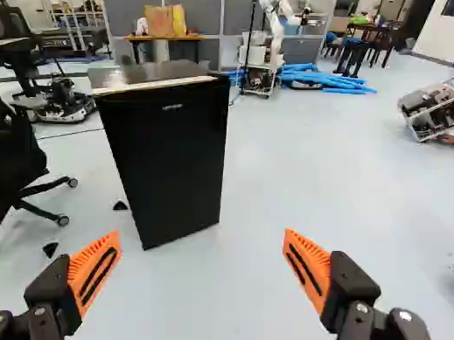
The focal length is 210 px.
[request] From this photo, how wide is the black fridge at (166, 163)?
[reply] About 17.2 inches across.
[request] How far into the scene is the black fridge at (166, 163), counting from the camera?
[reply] 32.2 inches from the camera.
